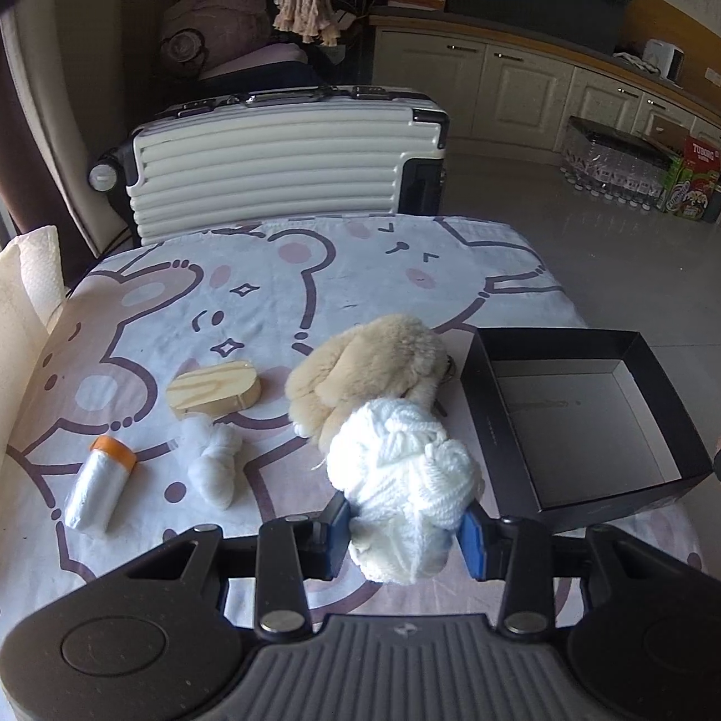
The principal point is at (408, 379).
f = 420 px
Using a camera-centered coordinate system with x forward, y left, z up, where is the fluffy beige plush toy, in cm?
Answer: (33.8, 0.8, 4.0)
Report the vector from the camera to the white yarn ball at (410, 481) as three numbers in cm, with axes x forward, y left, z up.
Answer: (13.2, -0.2, -2.4)
